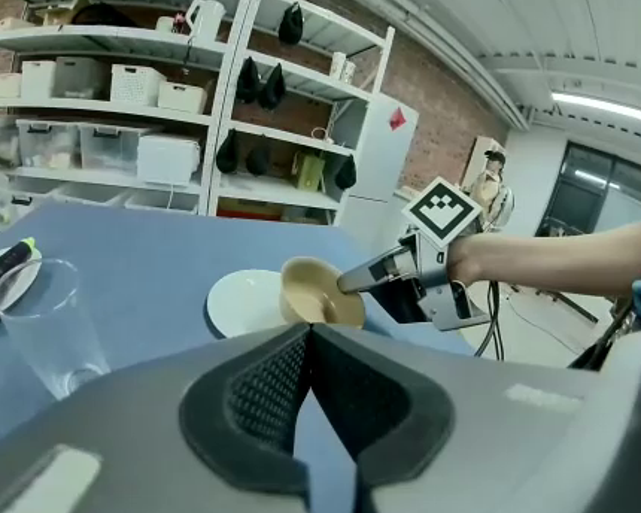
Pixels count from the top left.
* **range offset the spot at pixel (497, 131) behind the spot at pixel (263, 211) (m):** 1.07
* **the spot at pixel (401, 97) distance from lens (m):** 2.02
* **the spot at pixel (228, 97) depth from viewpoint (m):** 0.97
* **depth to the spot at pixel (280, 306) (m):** 0.26
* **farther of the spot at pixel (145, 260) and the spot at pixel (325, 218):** spot at pixel (325, 218)
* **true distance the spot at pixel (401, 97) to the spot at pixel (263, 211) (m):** 1.95
